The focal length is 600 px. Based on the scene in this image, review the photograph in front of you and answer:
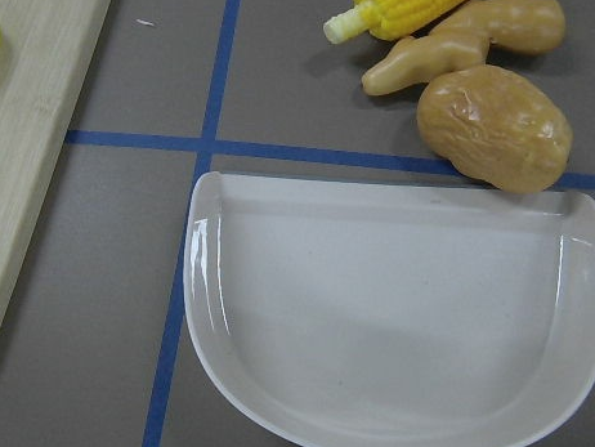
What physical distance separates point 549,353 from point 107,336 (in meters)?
0.256

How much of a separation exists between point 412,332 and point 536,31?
0.206 meters

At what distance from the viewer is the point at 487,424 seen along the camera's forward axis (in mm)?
321

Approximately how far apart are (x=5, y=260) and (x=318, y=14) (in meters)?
0.266

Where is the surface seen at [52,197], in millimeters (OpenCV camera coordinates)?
(-161, -17, 391)

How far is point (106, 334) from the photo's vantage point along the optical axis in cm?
35.6

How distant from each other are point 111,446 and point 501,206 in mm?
269

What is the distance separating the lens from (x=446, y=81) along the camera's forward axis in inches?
13.92

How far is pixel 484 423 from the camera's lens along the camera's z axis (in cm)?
32.3

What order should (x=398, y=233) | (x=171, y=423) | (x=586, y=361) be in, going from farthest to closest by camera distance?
1. (x=398, y=233)
2. (x=171, y=423)
3. (x=586, y=361)

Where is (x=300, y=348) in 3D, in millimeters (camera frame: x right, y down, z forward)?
(2, 73, 346)

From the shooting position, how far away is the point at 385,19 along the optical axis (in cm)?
38.7

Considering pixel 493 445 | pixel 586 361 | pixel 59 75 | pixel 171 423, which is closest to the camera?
pixel 493 445

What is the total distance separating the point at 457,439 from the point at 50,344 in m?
0.240

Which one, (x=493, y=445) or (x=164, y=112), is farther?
(x=164, y=112)

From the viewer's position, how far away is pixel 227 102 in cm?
41.1

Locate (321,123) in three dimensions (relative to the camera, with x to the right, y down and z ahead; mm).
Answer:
(16, -66, 400)

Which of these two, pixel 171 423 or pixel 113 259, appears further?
pixel 113 259

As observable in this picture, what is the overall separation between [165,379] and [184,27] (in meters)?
0.247

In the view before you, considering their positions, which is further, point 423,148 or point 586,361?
point 423,148

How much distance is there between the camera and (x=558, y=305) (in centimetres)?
34.6

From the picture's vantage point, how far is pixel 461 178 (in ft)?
1.249

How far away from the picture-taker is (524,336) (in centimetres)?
34.1
